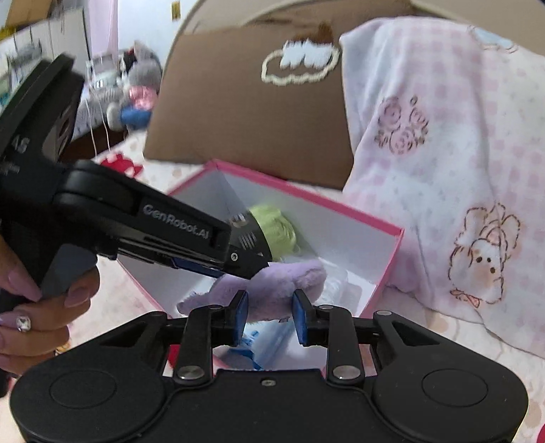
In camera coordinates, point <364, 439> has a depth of 3.5 cm.
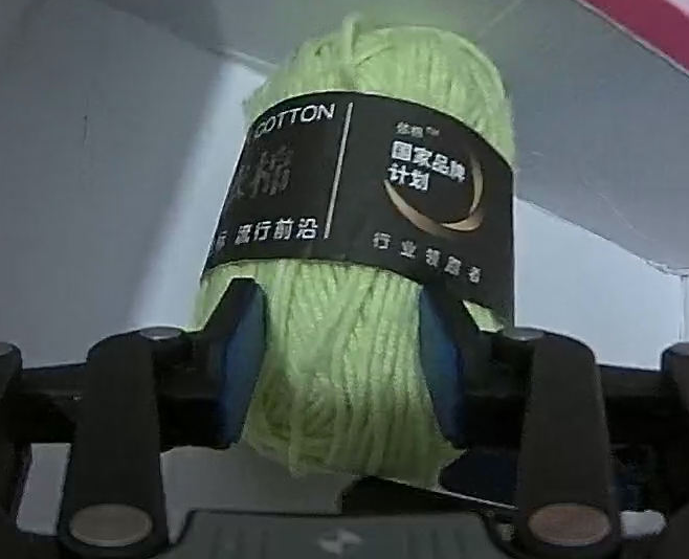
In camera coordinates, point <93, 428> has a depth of 8.2 cm.
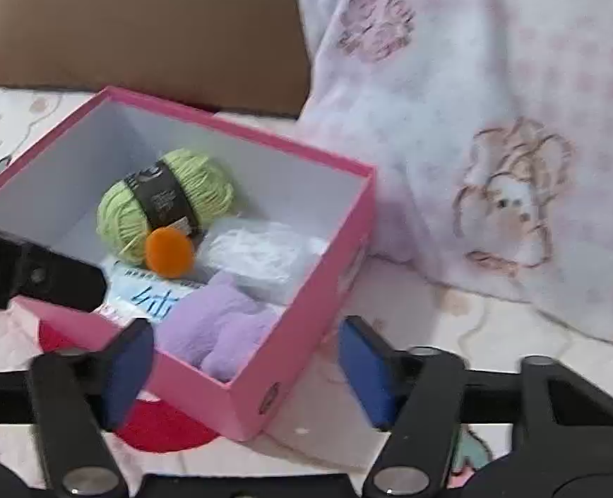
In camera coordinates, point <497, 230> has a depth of 40.8 cm.
